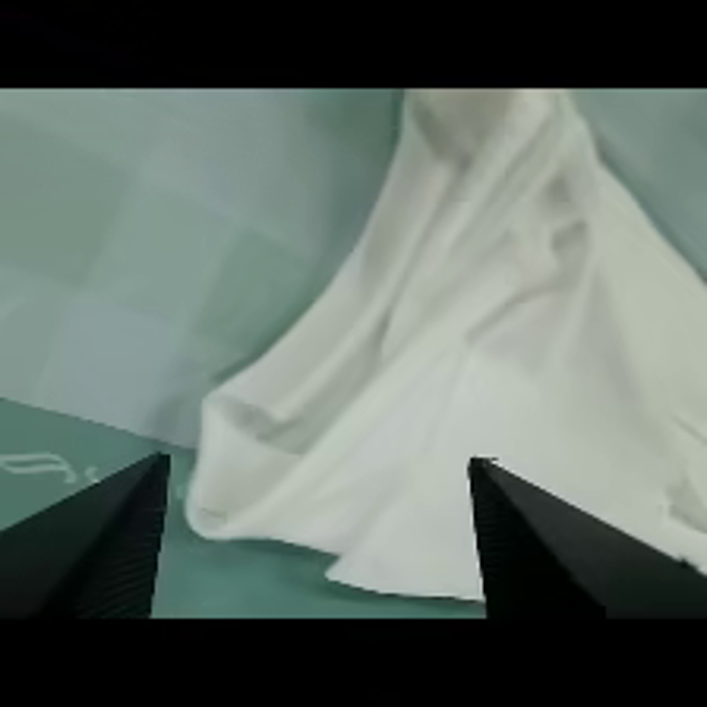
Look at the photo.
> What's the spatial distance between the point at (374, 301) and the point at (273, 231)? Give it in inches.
2.0
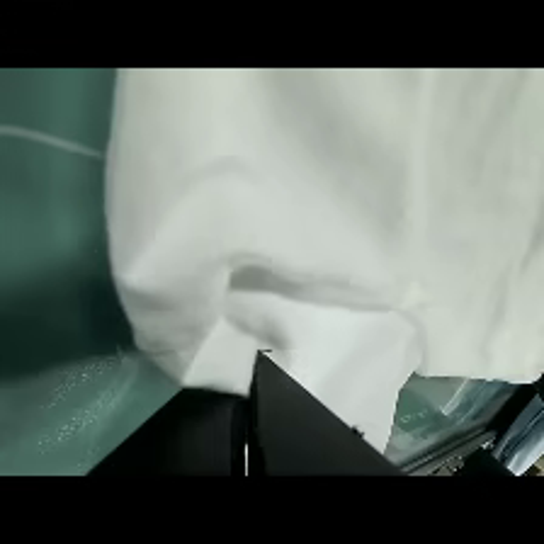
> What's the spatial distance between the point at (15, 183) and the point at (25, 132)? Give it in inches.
0.4
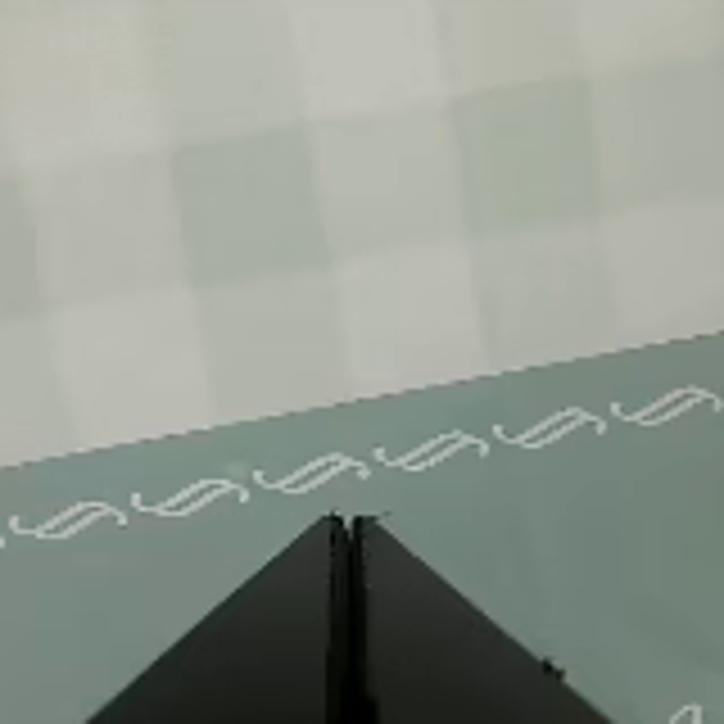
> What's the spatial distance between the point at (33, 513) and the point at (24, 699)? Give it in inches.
2.1
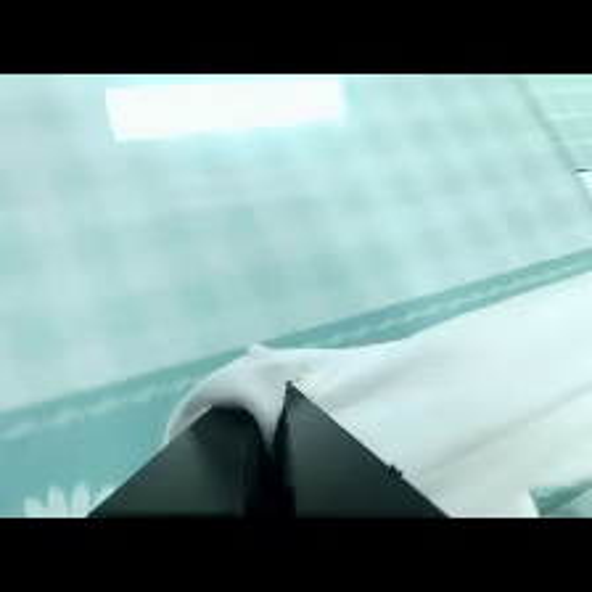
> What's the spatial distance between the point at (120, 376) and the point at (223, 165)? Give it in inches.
10.4
